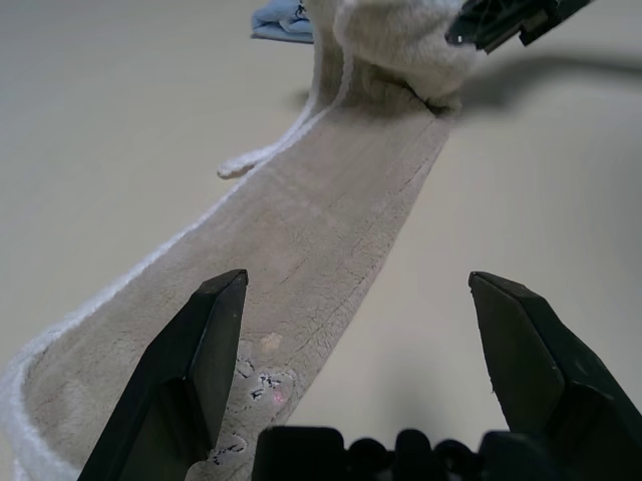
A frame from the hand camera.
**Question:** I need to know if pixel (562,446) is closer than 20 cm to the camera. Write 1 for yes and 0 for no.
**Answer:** 1

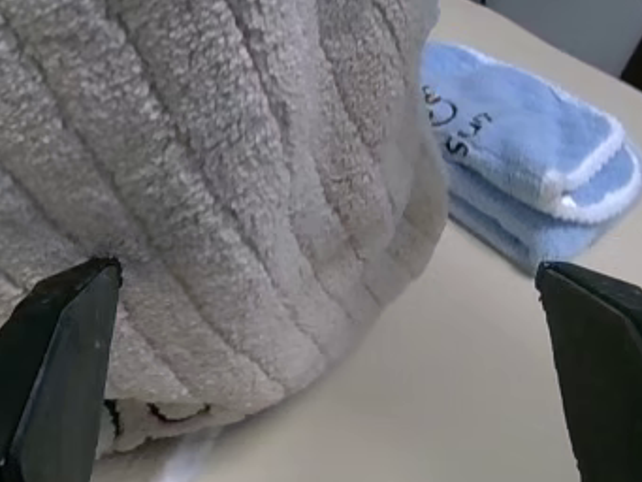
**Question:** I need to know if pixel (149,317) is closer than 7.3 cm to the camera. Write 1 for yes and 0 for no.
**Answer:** 0

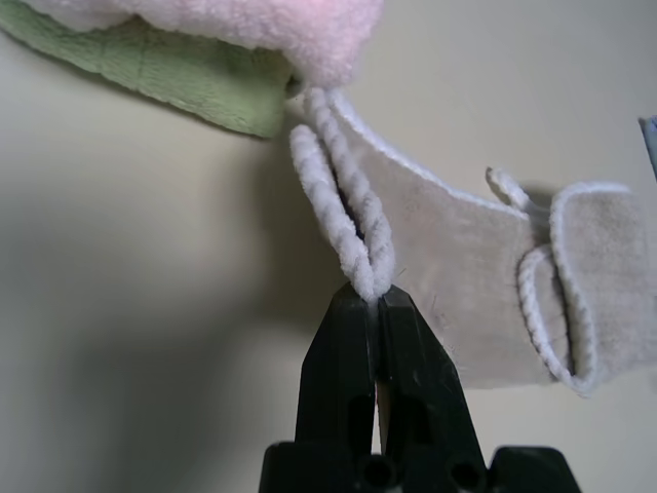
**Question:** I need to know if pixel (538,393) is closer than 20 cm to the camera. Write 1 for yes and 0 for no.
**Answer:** 0

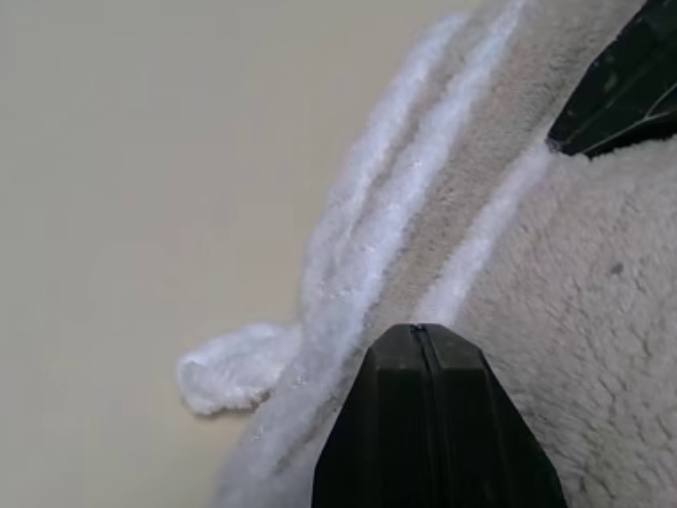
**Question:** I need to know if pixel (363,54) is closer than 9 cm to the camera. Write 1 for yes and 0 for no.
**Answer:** 0

